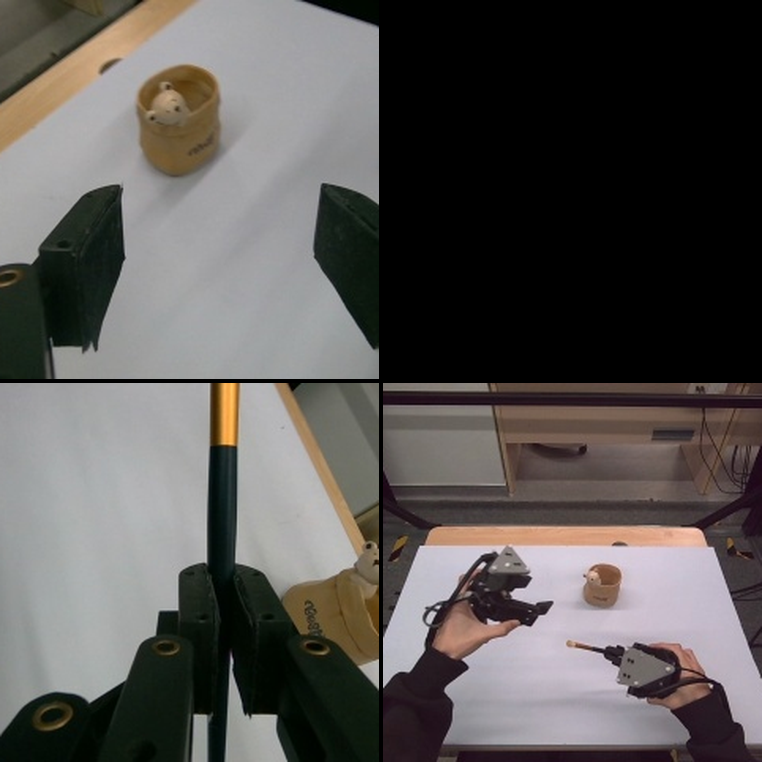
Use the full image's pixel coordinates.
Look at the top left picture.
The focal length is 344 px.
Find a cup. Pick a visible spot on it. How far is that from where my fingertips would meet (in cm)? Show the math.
Where the fingertips would meet: at (214, 212), depth ≈ 11.4 cm
Cup: at (179, 120), depth ≈ 28.8 cm
Forward = object depth − fingertip depth = 28.8 − 11.4 = 17.4 cm
Right of the fingertips ≈ -1.5 cm
Down from the fingertips ≈ -6.5 cm
Total distance = √(forward² + right² + down²) = √(17.4² + (-1.5)² + (-6.5)²) = 18.6 cm
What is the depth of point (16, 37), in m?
1.553
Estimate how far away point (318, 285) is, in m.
0.287
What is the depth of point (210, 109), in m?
0.309
